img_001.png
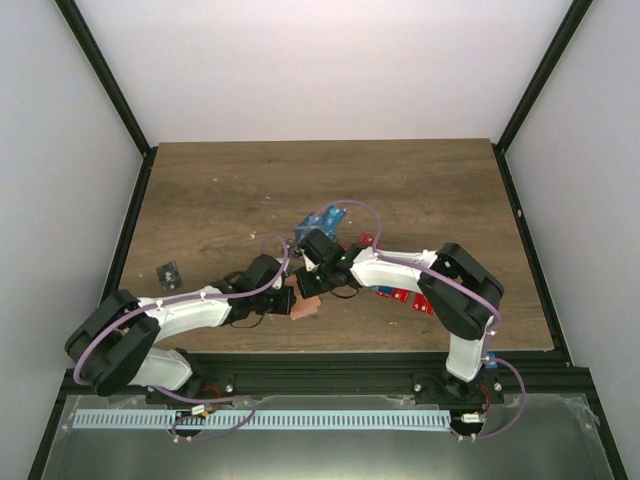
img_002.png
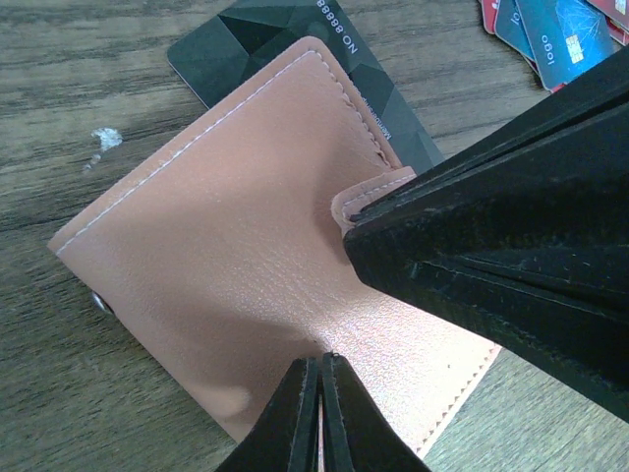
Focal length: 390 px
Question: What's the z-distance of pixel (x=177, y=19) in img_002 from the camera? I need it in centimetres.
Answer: 9.8

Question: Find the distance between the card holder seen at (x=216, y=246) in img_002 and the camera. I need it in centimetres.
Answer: 8.4

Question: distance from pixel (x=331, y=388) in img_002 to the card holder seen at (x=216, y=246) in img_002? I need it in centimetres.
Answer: 3.8

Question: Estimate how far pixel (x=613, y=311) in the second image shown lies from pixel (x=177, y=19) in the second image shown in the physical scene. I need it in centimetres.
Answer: 11.8

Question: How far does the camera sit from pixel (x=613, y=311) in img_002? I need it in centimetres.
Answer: 7.1

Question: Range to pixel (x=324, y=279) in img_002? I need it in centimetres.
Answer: 9.3

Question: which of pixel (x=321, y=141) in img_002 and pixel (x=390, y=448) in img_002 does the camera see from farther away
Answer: pixel (x=321, y=141) in img_002

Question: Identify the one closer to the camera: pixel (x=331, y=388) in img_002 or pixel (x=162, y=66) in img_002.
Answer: pixel (x=331, y=388) in img_002

